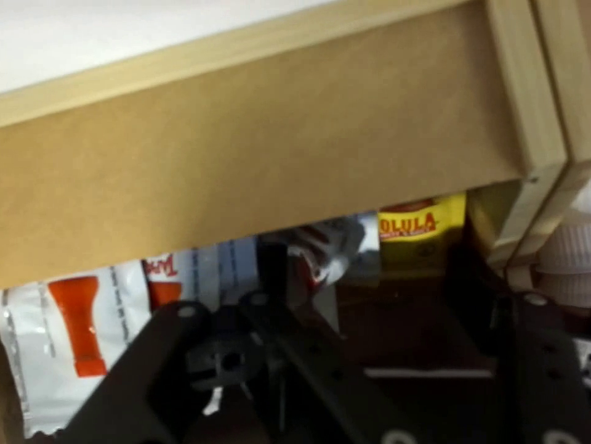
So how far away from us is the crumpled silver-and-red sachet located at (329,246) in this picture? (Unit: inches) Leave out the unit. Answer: 5.0
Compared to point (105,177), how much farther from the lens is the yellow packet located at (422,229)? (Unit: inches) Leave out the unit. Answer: 1.0
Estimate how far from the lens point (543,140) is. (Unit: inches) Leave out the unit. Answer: 3.9
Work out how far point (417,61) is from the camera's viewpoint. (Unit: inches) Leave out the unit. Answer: 4.1
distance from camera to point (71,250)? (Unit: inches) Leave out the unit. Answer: 4.5
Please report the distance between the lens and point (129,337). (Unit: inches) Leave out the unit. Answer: 4.7
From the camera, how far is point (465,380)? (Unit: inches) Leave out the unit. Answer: 3.7
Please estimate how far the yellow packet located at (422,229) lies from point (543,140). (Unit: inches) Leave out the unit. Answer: 1.8
